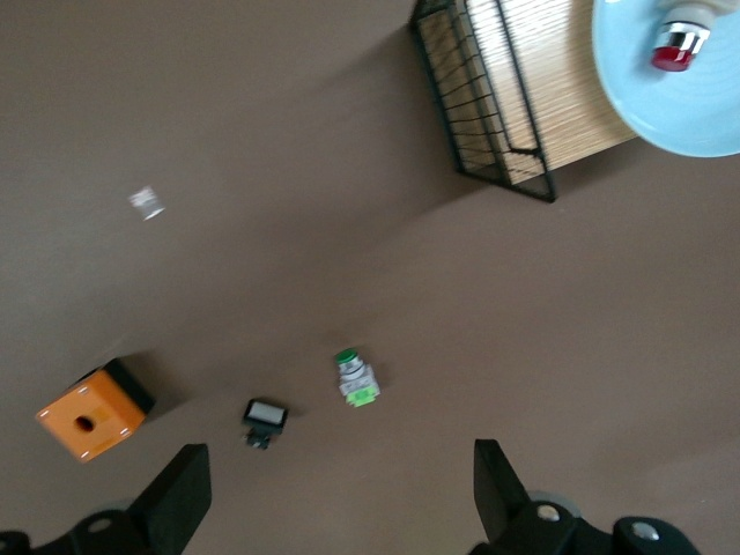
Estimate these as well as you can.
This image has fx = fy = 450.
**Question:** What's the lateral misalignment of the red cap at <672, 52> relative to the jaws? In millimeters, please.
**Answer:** right: 203

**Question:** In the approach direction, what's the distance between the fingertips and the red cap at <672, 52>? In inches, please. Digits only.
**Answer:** 5.6

